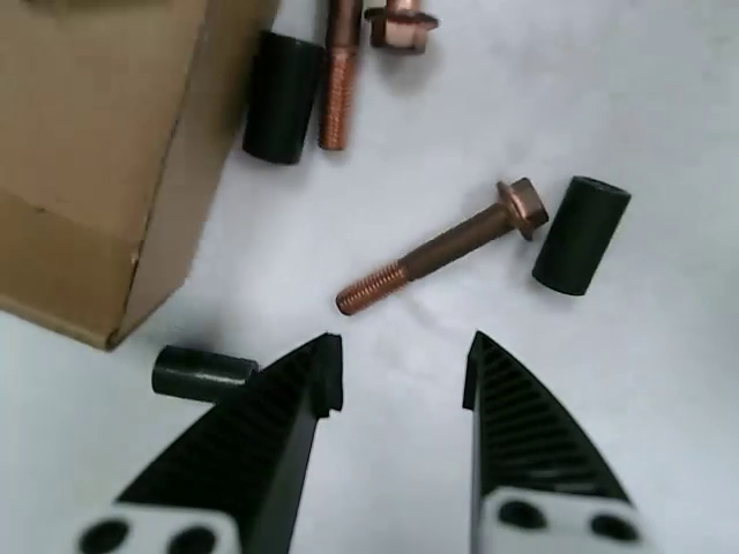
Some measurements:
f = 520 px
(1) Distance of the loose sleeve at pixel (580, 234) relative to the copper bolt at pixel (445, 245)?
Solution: 1.7 inches
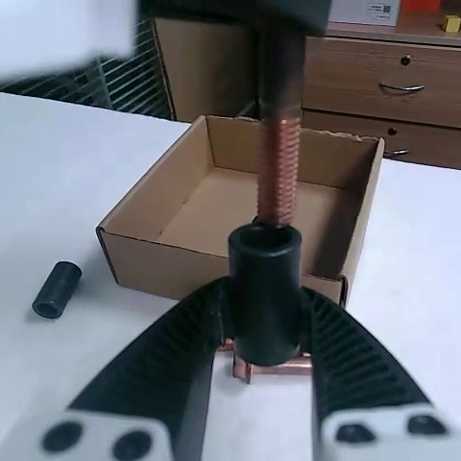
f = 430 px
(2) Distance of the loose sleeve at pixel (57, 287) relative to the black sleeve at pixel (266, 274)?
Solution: 8.3 inches
